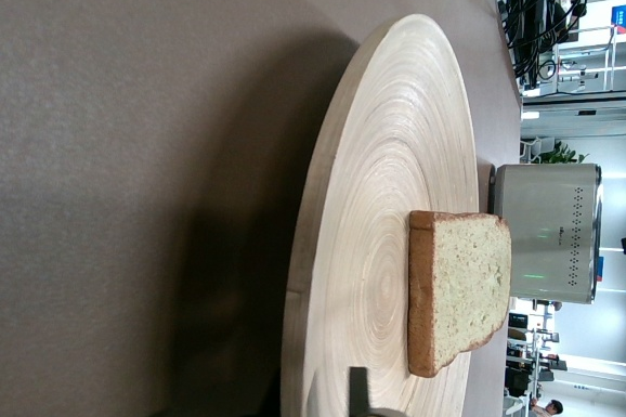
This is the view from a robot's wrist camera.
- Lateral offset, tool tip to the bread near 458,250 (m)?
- Right by 0.091 m.
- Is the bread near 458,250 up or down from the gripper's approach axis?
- Up.
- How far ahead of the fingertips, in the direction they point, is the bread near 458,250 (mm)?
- About 151 mm.
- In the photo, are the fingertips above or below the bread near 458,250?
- Below.
